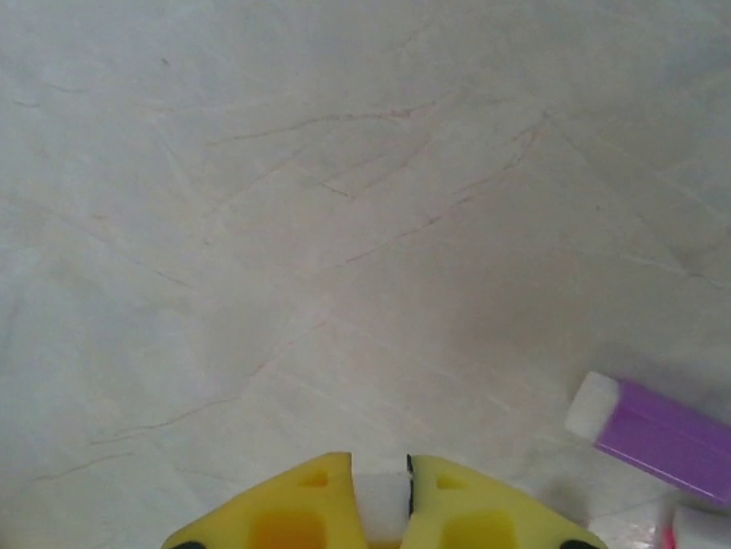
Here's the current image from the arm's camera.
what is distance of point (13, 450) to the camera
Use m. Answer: 0.206 m.
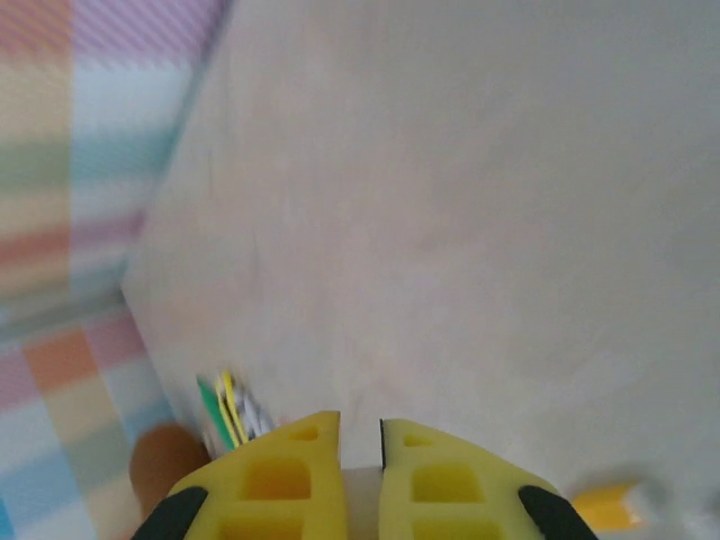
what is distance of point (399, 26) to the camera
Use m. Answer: 0.183 m.
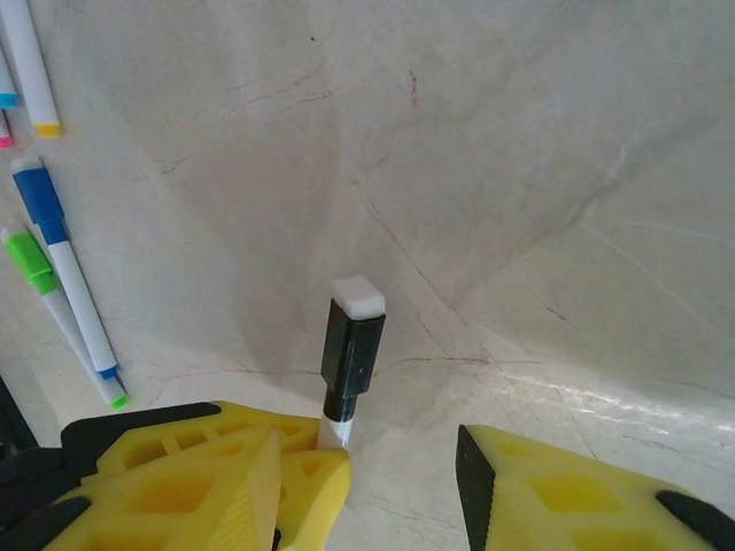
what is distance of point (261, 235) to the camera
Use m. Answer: 0.147 m.
